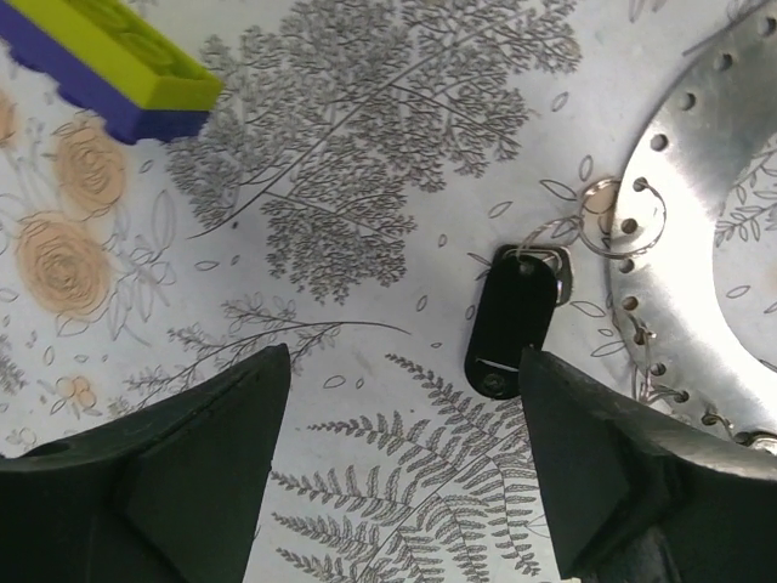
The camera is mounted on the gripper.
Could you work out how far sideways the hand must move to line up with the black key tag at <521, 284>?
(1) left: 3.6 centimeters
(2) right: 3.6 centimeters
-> 2
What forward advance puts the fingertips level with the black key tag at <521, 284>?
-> 2.1 centimeters.
